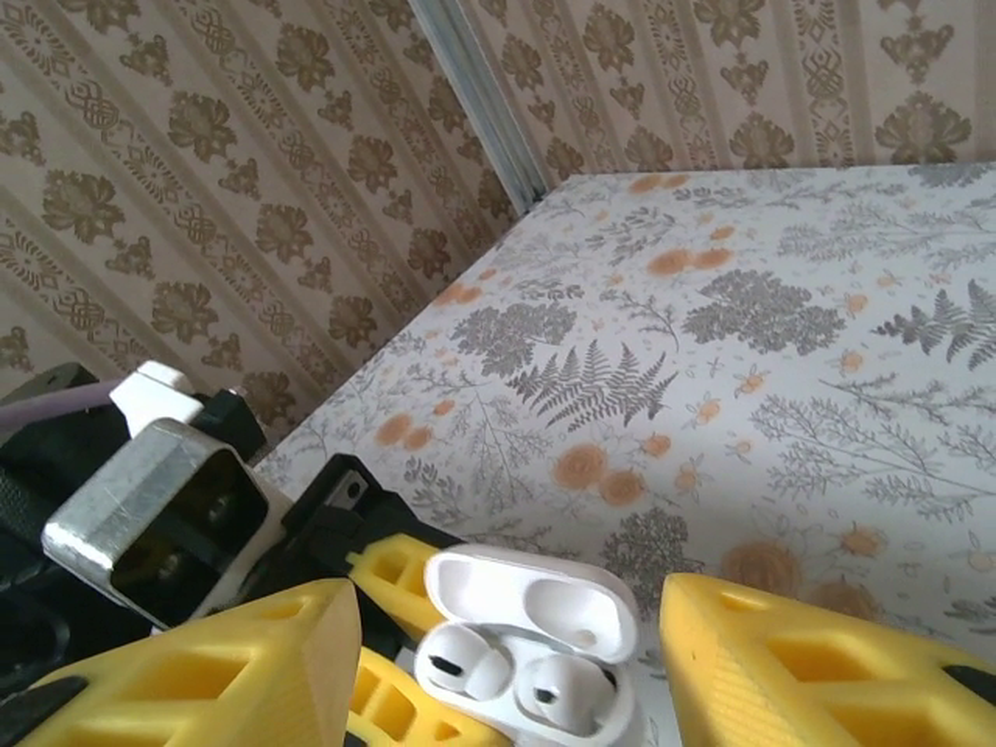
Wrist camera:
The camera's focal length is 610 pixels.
1. In mm, what is the displacement from the camera's optical center to the lid? Use the axes x right, y down, z forward.
(17, 56, 148)
2. hey, could you tell me where the earbud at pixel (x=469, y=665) is compared to the gripper's fingertips? i'd like x, y, z in mm, with the camera's axes being x right, y down, z forward.
(-9, 37, 56)
